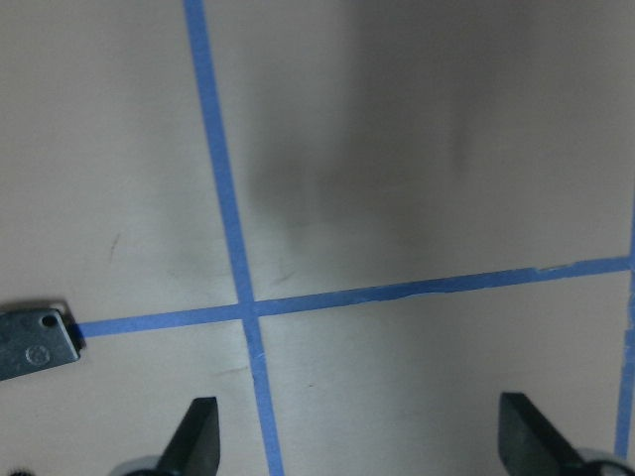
Between the spot at pixel (x=507, y=265) and the spot at pixel (x=197, y=410), the more distant from the lens is the spot at pixel (x=507, y=265).
Measured in 3D, the distance from the spot at pixel (x=148, y=326) to the spot at pixel (x=610, y=74) is 29.6 cm.
The spot at pixel (x=109, y=110) is at a depth of 23.6 cm.
The camera sees the spot at pixel (x=610, y=74) at a depth of 24.8 cm.
In this image, the depth of the spot at pixel (x=148, y=326) is roughly 27.0 cm.
